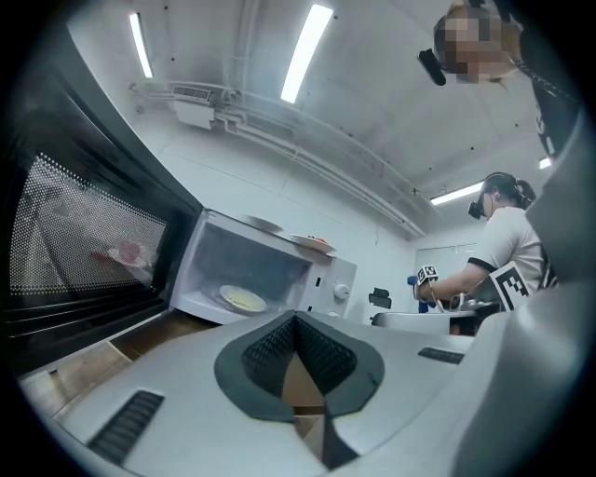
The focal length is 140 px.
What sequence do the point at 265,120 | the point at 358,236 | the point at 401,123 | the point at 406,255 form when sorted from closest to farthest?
the point at 401,123 < the point at 265,120 < the point at 358,236 < the point at 406,255

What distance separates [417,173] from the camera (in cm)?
256.7

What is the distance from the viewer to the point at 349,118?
6.751 feet

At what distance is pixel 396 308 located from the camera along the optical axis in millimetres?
2913

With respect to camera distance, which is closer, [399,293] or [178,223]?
[178,223]

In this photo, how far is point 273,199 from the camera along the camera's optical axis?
2.42 meters

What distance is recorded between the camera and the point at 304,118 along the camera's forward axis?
209.3 cm

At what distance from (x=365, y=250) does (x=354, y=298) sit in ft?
3.46

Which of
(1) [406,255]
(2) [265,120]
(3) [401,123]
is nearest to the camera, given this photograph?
(3) [401,123]

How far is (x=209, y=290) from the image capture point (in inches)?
13.96

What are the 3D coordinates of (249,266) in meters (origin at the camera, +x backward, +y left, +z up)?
(-0.534, 0.191, -0.117)

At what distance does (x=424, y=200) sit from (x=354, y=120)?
2460mm

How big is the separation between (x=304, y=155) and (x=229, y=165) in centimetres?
133.2

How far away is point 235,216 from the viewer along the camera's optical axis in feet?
0.98

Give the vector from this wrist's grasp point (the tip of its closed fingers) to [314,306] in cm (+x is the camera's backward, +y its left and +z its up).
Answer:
(-22.7, -3.5, -12.5)

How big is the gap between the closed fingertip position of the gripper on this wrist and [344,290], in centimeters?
25.3

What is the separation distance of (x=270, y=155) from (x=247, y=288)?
2.70 m

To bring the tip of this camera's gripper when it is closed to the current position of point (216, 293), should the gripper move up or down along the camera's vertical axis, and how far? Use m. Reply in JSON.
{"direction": "down", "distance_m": 0.097}

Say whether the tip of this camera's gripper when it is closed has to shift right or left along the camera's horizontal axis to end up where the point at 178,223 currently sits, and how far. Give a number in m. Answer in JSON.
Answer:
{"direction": "left", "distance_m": 0.220}

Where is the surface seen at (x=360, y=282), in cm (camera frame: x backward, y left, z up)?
(-270.5, -130.8, -94.5)

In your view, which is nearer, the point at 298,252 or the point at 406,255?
the point at 298,252

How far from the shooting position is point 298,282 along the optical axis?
38.8 cm

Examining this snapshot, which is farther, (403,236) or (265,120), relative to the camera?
(403,236)

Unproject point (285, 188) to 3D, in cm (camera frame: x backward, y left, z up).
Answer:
(-251.8, 22.5, 89.7)

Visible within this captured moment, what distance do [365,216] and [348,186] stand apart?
0.93m

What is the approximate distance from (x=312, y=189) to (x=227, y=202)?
1583 millimetres

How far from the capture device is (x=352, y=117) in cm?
202.3
